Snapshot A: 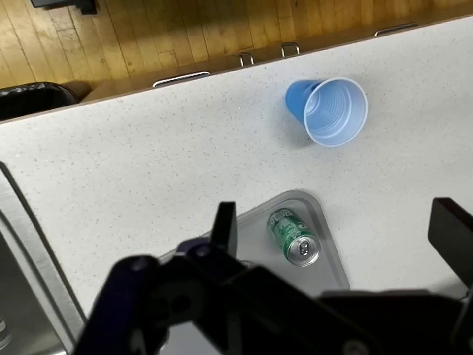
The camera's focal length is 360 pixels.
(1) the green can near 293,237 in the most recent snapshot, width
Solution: 0.054 metres
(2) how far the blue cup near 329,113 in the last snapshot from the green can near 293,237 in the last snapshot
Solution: 0.194 metres
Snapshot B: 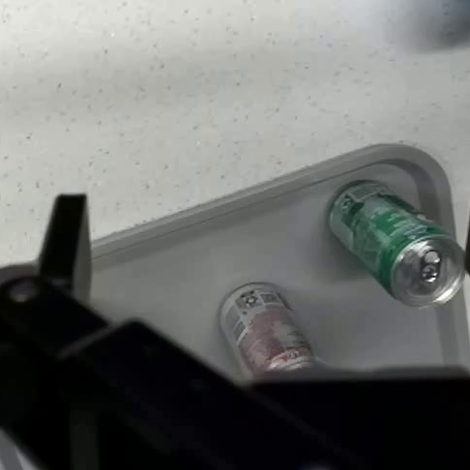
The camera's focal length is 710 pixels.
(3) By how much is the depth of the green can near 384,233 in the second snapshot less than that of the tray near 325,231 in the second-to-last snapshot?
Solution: 0.184 metres
